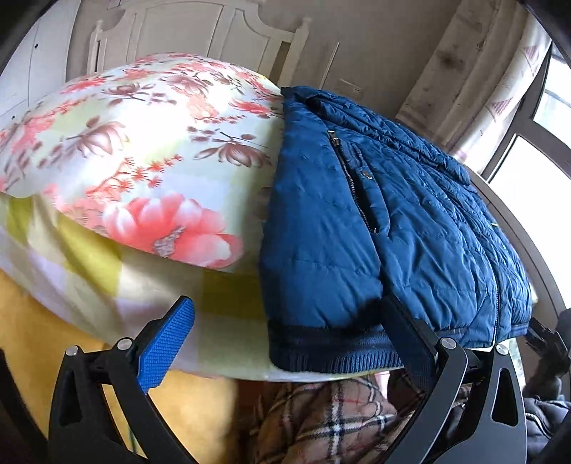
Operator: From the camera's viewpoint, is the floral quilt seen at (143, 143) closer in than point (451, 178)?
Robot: yes
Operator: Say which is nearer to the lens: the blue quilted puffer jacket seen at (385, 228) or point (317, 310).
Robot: point (317, 310)
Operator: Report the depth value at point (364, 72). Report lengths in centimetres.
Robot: 95.9 cm
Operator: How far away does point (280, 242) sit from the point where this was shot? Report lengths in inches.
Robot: 4.3 in
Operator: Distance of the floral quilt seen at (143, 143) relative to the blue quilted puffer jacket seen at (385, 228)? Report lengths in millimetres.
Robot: 193 mm
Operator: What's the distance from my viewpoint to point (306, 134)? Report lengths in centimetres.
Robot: 22.4 cm
